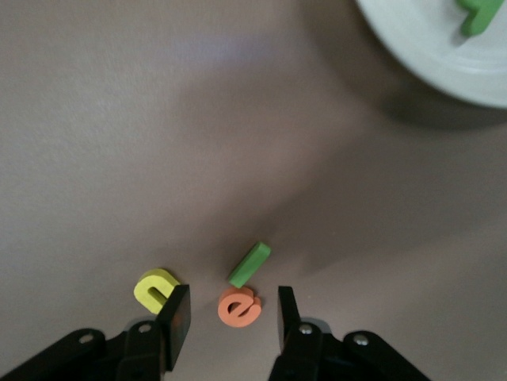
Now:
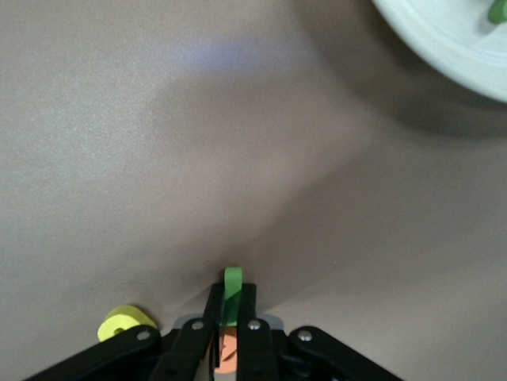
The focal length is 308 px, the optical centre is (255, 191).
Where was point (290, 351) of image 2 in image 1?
on the gripper
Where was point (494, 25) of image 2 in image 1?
[465, 38]
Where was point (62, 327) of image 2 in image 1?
[102, 287]
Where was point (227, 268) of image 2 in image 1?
[243, 237]
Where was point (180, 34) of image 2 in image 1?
[210, 41]
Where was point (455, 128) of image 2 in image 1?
[434, 121]
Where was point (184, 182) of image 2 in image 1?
[209, 164]
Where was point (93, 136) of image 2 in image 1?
[136, 124]
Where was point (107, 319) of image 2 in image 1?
[141, 279]
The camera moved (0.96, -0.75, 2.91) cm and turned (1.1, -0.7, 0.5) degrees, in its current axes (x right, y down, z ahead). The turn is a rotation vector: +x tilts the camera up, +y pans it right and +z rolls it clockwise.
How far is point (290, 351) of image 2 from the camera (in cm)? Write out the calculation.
Same point in image 1: it moves with the camera, so can't triangulate
Depth by eye ≈ 10.8 cm
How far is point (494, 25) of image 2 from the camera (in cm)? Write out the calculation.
Same point in image 1: (465, 38)
Lens distortion: small
Corrected for the turn = (465, 38) rotated by (-1.1, 0.7, -0.5) degrees = (467, 42)
Parallax in x = 467 - 494 = -27 px
Pixels from centre = 467 - 255 = 212 px
Depth = (focal length * move right - pixels from centre * move ahead) / parallax = (308 * 0.96 - 212 * 2.91) / (-27) = (295.68 - 616.92) / (-27) = -321.24 / (-27) = 11.9 cm
